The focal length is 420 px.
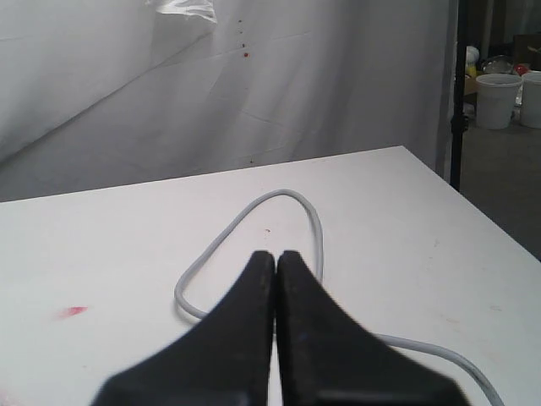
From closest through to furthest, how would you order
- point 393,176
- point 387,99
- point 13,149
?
point 393,176 → point 13,149 → point 387,99

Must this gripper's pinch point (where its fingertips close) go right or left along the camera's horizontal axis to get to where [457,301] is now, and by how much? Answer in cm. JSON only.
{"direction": "right", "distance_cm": 17.4}

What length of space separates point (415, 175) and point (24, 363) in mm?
528

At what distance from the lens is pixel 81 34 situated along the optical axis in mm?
805

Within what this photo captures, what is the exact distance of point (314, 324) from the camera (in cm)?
7.7

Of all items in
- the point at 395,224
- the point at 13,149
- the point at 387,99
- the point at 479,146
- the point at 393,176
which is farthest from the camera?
the point at 479,146

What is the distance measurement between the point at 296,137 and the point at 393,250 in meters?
0.562

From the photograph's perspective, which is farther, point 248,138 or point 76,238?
point 248,138

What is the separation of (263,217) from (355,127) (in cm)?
54.7

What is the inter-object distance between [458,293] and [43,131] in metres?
0.822

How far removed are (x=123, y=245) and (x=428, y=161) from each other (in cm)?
84.2

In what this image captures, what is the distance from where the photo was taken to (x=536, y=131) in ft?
8.684

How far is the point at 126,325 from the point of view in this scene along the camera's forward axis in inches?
15.48

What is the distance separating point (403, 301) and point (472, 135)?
8.491 feet

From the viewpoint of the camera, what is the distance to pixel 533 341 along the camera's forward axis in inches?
13.60

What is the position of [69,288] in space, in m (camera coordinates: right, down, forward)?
(-0.211, 0.109, 0.446)

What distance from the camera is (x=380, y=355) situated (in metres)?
0.065

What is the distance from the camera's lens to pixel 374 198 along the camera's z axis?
1.868 ft

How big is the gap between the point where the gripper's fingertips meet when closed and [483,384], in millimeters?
271

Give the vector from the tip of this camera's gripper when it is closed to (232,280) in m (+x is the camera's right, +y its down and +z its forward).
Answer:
(-0.040, 0.066, 0.319)

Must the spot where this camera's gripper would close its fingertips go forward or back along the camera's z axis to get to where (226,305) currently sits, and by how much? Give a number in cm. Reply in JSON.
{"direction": "back", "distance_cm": 3.6}

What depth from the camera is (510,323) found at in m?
0.363

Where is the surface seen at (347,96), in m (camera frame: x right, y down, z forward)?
(0.182, -0.207, 0.975)

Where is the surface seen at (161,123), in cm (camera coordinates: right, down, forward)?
(-23.4, -13.6, 90.9)

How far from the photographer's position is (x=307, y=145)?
100.5 cm

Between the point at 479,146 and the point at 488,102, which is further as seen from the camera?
the point at 488,102

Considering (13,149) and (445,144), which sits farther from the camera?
(445,144)
